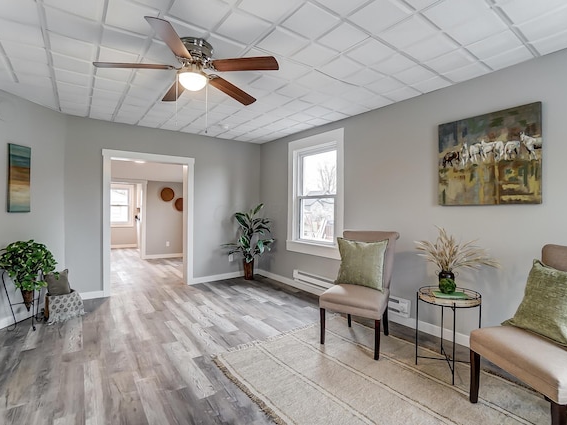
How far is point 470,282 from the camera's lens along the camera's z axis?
9.21 ft

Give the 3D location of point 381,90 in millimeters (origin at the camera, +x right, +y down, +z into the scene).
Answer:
(990, -1239, 3066)

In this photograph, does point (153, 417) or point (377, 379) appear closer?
point (153, 417)

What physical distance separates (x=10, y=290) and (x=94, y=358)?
1.55 meters

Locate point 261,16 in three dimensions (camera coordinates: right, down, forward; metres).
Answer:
(-0.14, -1.24, 1.89)

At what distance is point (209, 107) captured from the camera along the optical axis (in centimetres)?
358

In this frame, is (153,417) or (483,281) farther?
(483,281)

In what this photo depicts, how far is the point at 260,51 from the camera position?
7.59ft

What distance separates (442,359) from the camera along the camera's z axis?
256 centimetres

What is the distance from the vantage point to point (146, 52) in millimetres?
2298

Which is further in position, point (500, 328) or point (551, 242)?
point (551, 242)

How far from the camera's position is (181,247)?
826 cm

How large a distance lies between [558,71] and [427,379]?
2.54 meters

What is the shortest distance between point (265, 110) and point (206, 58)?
1.49m

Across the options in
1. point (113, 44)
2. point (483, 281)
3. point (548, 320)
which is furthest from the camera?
point (483, 281)

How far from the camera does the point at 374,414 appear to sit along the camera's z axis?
1.87 m

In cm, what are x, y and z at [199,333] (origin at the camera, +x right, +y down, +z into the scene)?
(-87, 124, 305)

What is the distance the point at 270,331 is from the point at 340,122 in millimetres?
2800

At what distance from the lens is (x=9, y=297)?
3126 mm

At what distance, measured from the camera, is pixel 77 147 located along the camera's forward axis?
3.99 metres

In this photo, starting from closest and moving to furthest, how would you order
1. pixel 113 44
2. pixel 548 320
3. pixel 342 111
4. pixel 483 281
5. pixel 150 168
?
pixel 548 320 → pixel 113 44 → pixel 483 281 → pixel 342 111 → pixel 150 168

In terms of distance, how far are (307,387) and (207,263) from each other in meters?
3.40

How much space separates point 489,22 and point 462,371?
250 centimetres
